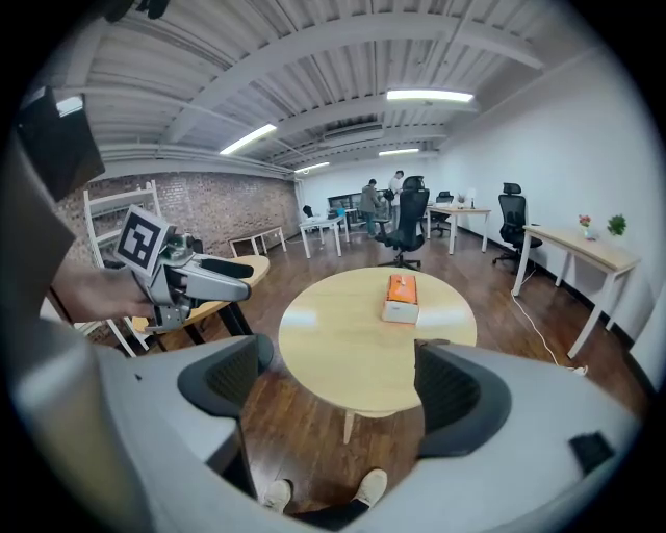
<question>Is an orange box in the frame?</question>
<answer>Yes.</answer>
